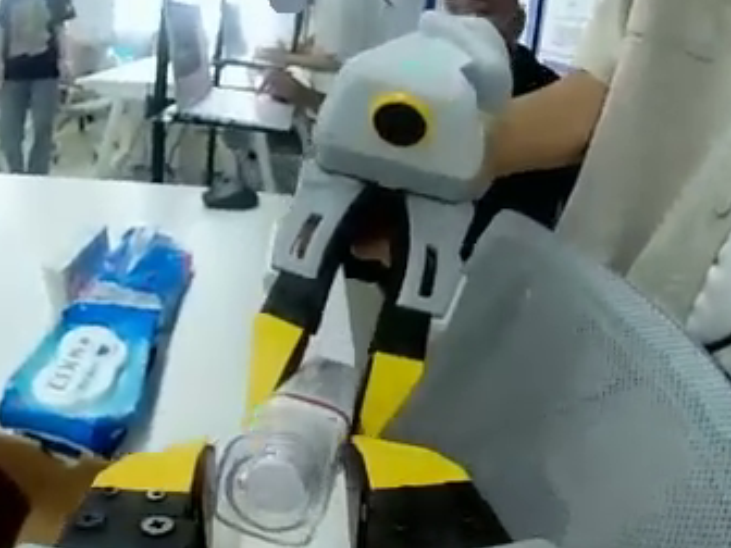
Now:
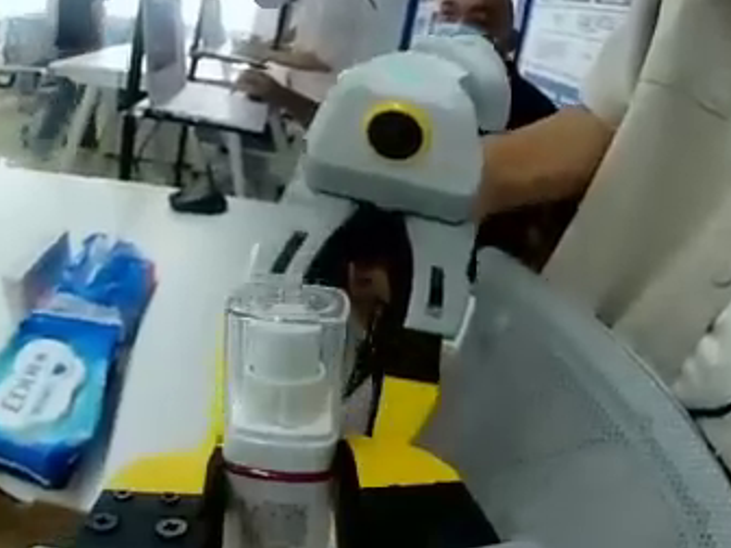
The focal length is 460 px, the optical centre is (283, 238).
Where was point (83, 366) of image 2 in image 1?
[126, 347]
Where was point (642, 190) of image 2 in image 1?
[641, 139]
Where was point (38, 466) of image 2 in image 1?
[83, 439]
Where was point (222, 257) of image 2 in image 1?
[255, 247]
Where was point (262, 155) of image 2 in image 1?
[290, 159]
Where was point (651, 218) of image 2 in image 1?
[652, 165]
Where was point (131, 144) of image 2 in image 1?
[162, 150]
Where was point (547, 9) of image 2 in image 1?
out of view
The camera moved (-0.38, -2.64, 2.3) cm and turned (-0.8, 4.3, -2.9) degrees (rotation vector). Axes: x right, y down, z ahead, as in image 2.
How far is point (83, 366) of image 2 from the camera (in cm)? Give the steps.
Same point in image 1: (126, 347)
Lens distortion: too large to triangulate
Estimated depth ≈ 36.7 cm
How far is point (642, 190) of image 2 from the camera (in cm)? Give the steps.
Same point in image 1: (641, 139)
Lens distortion: too large to triangulate
Estimated depth ≈ 21.8 cm
